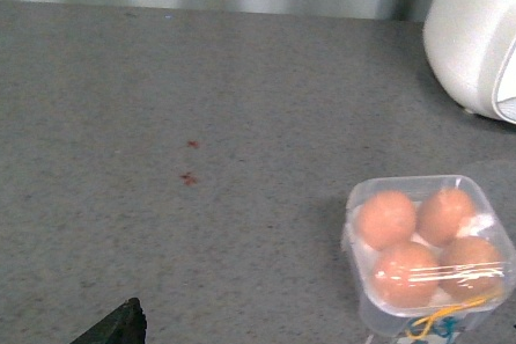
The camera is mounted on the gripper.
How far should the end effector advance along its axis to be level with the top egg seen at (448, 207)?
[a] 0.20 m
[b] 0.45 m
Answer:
a
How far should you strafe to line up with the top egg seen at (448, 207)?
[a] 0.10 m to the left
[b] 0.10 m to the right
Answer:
b
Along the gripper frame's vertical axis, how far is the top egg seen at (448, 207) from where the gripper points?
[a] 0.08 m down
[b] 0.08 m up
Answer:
a
